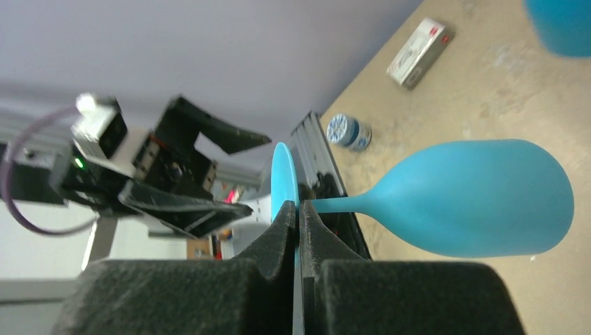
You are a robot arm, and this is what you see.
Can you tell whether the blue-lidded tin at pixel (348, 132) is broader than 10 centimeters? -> no
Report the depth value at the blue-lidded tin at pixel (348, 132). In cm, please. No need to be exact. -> I'd say 59 centimeters.
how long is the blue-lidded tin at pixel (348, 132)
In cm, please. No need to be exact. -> My estimate is 9 centimeters.
